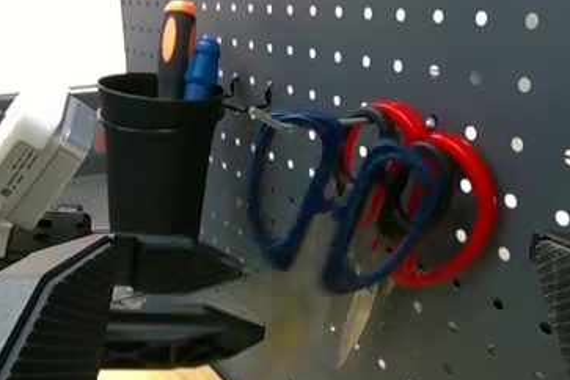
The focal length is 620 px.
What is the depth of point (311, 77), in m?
0.350
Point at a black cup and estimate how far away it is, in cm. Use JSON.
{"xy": [157, 140], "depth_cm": 36.4}
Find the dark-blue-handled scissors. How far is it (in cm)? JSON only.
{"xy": [388, 148], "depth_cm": 26.2}
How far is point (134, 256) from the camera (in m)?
0.270
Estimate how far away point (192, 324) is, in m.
0.250
